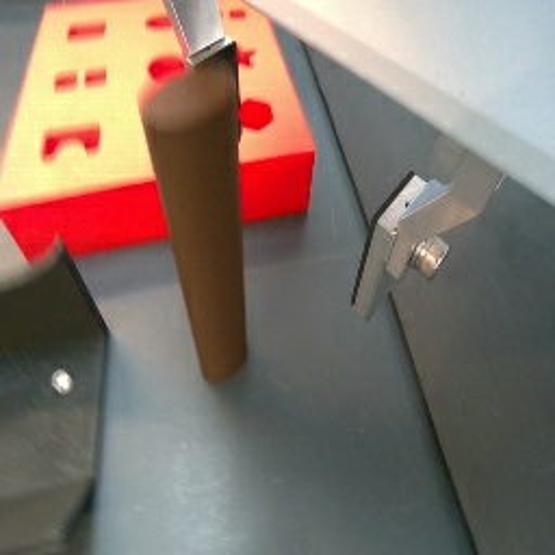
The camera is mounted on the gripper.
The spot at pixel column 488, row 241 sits 21 centimeters from the camera.
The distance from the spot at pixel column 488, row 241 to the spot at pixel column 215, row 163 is 18 centimeters.
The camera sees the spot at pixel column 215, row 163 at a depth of 12 centimeters.
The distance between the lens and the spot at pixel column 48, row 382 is 21 centimeters.
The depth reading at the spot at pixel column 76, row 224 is 25 centimeters.
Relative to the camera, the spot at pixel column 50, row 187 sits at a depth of 23 centimeters.
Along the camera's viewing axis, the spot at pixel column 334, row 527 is 19 centimeters out.
